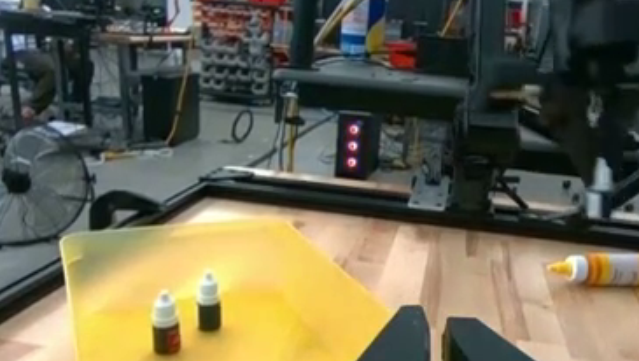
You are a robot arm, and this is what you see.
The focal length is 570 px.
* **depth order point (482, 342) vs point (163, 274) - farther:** point (163, 274)
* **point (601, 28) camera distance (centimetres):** 40.1
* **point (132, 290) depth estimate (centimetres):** 51.5
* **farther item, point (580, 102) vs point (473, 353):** point (580, 102)
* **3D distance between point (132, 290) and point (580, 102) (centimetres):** 40.9
